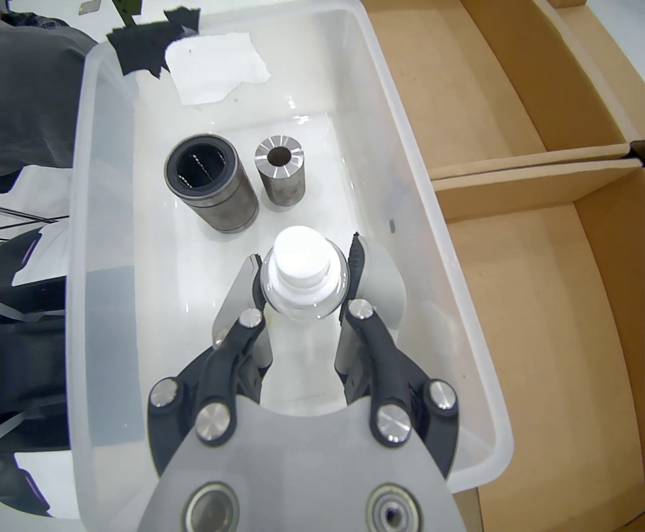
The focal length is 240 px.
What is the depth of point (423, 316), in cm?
14.6
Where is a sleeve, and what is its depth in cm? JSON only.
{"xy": [211, 184], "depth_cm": 15.7}
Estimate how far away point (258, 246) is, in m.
0.220
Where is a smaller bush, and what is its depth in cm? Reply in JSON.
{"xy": [281, 171], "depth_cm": 18.0}
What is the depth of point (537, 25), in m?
0.213
